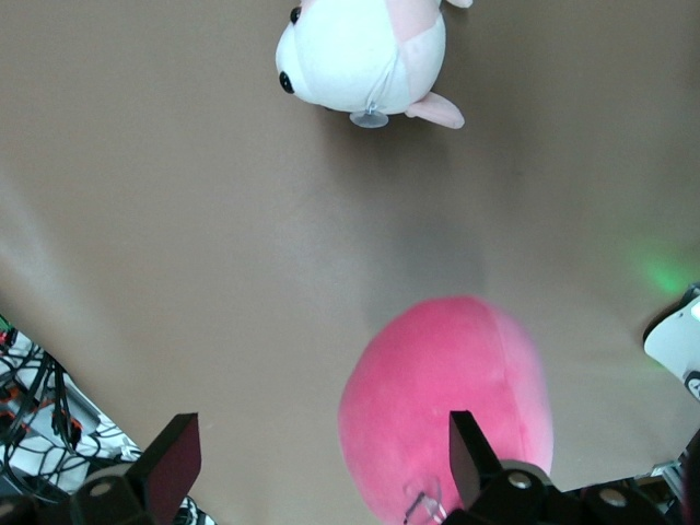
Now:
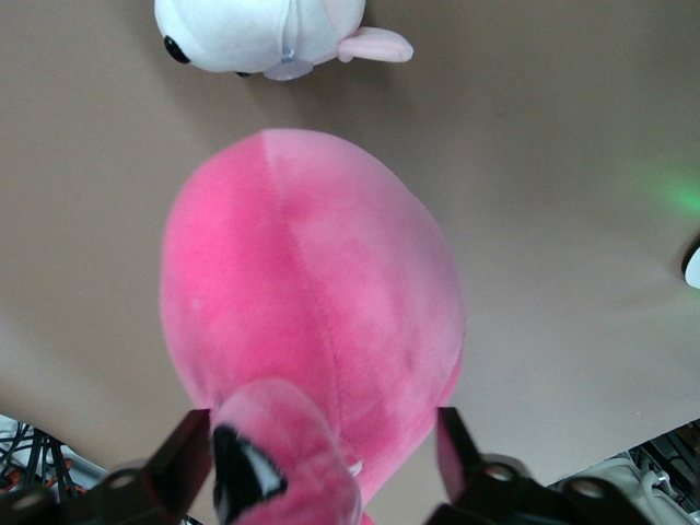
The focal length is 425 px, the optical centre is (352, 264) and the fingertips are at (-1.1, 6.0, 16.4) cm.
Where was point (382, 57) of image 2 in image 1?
[439, 121]
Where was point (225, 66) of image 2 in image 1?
[320, 102]
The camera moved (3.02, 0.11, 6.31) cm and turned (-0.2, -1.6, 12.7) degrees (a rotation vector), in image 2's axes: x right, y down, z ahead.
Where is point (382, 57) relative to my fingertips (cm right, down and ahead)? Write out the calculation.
In image 1: (439, 121)
Lens distortion: small
Corrected for the turn = (439, 121) rotated by (0.2, 1.6, -12.7) degrees = (417, 102)
Parallax in y = 102 - 57 = 45 px
Pixels from centre = 102 - 264 = -162 px
Depth = (focal length · move down - pixels from centre · move ahead) / parallax = (425 · 0.11 - (-162) · 6.31) / 45 = (46.75 - (-1022.22)) / 45 = 1068.97 / 45 = 23.8 cm
Right of the camera = (x - centre x) · depth / focal length = (382 - 352) · 23.8 / 425 = 1.7 cm
Down from the camera = (y - centre y) · depth / focal length = (57 - 264) · 23.8 / 425 = -11.6 cm
Offset = (right, down, depth) - fingertips = (1.7, -11.6, 23.8) - (-1.1, 6.0, 16.4) = (2.8, -17.6, 7.4) cm
Is that point where the fingertips would close? no
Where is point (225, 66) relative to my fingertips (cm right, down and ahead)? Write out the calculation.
In image 1: (320, 102)
Lens distortion: small
Corrected for the turn = (320, 102) rotated by (0.2, 1.6, -12.7) degrees = (297, 110)
Parallax in x = 297 - 225 = 72 px
Pixels from centre = 297 - 352 = -55 px
Depth = (focal length · move right - pixels from centre · move ahead) / parallax = (425 · 3.02 - (-55) · 6.31) / 72 = (1283.5 - (-347.05)) / 72 = 1630.55 / 72 = 22.6 cm
Right of the camera = (x - centre x) · depth / focal length = (225 - 352) · 22.6 / 425 = -6.8 cm
Down from the camera = (y - centre y) · depth / focal length = (66 - 264) · 22.6 / 425 = -10.5 cm
Offset = (right, down, depth) - fingertips = (-6.8, -10.5, 22.6) - (-1.1, 6.0, 16.4) = (-5.7, -16.5, 6.2) cm
Is that point where the fingertips would close? no
